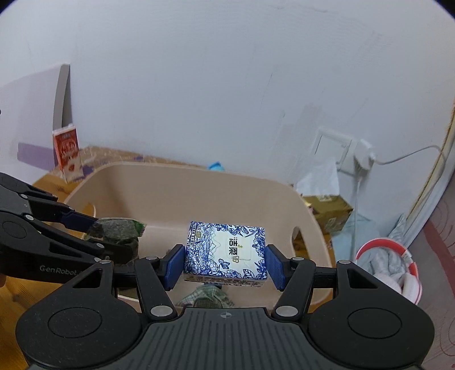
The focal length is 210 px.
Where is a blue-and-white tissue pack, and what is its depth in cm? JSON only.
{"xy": [226, 253], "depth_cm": 13.4}
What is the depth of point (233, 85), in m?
0.43
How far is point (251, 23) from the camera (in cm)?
33.8
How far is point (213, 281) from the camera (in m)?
0.13
